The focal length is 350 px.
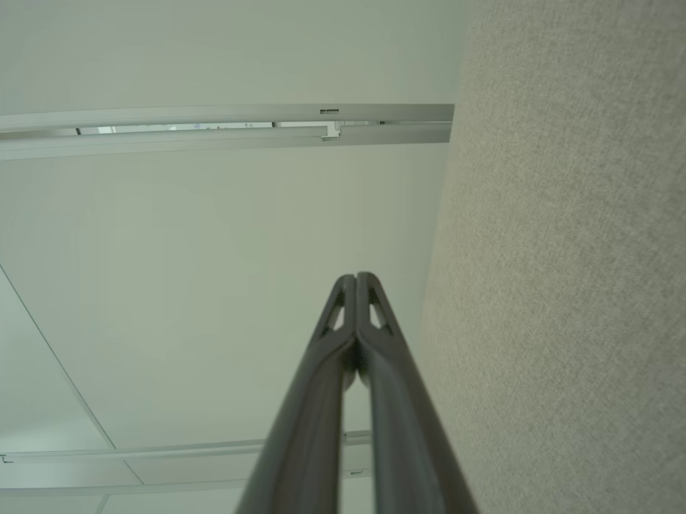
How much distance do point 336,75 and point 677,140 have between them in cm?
53.7

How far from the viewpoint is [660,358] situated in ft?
0.429

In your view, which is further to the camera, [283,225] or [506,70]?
[283,225]

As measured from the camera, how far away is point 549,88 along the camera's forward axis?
194mm

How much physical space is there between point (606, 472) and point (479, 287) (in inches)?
6.19

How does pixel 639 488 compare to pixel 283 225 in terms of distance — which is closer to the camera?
pixel 639 488

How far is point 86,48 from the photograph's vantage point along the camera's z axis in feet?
1.718

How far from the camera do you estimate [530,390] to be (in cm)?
22.0

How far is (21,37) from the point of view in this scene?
1.665ft

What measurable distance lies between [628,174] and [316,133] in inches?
21.72

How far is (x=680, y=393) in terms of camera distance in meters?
0.123

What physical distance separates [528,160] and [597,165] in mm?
59

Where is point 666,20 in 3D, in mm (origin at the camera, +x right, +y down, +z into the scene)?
(120, -88, 122)

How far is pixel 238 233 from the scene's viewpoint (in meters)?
0.721

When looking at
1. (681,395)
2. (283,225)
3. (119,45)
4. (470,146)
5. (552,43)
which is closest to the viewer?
(681,395)

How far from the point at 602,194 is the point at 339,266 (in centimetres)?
63.4

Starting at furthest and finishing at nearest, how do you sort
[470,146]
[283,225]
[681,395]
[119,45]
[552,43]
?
[283,225], [119,45], [470,146], [552,43], [681,395]

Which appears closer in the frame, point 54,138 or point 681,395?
point 681,395

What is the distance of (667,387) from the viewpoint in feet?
0.420

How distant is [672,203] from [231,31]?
609mm

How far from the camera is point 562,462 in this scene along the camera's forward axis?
19.0cm

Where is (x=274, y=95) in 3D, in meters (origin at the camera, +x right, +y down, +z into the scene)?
(-0.117, -0.273, 0.590)

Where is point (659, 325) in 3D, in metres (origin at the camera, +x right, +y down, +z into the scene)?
(0.122, 0.026, 0.131)
